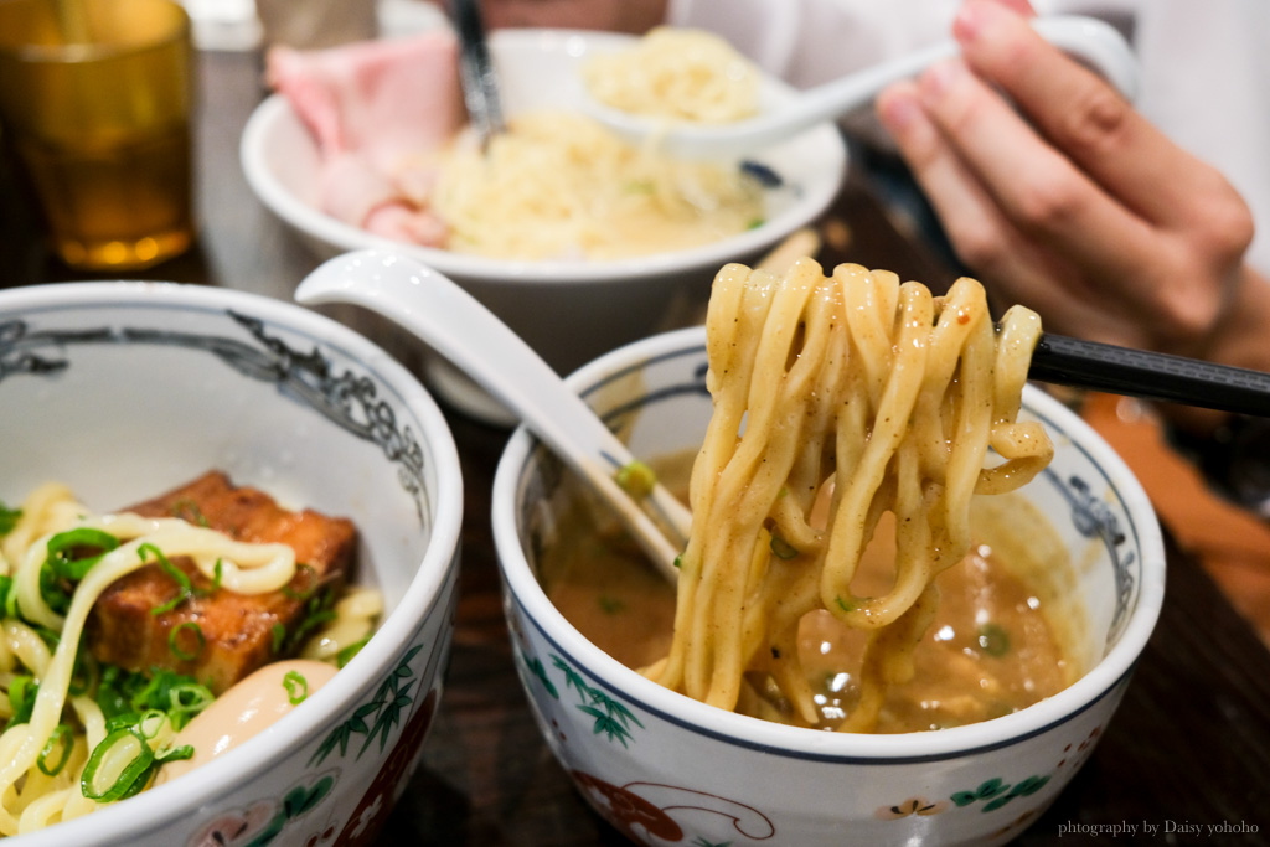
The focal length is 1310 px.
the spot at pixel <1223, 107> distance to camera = 18.0 inches
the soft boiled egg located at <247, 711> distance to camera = 9.7 inches
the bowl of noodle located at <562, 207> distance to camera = 17.1 inches
